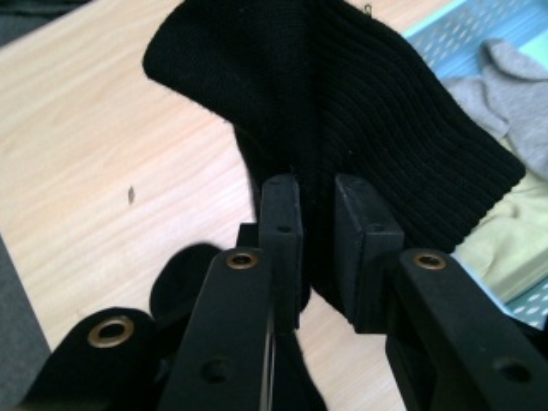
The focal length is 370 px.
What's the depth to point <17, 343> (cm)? 92.4
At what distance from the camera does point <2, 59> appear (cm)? 37.9
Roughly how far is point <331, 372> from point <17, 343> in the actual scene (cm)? 95.2
